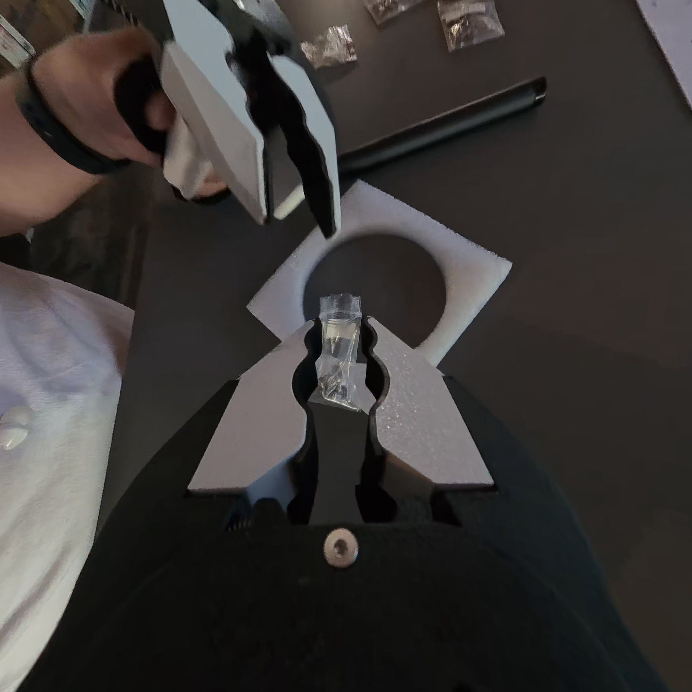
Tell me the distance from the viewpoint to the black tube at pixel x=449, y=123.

I'd say 196 millimetres.

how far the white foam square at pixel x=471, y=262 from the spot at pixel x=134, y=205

I'd say 2253 millimetres.

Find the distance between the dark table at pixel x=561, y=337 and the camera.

It's roughly 161 millimetres from the lens.

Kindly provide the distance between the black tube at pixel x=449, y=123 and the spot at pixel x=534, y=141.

Approximately 58 millimetres.

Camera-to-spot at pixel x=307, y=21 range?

268 millimetres, roughly.

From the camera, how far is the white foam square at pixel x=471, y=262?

Roughly 170 millimetres.

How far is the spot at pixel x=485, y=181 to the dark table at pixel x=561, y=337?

About 113 millimetres, straight-line.

